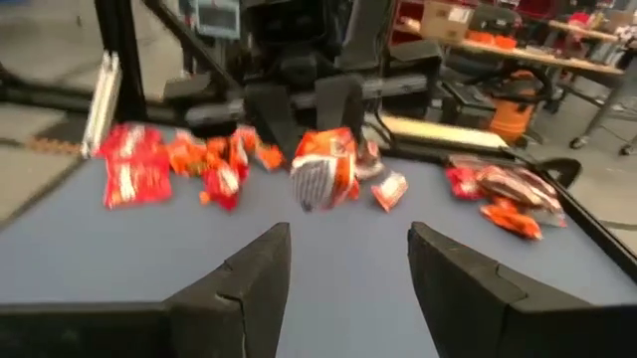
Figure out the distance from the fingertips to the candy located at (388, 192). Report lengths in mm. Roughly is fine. 352
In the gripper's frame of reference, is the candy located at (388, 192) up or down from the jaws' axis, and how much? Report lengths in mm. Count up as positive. -119
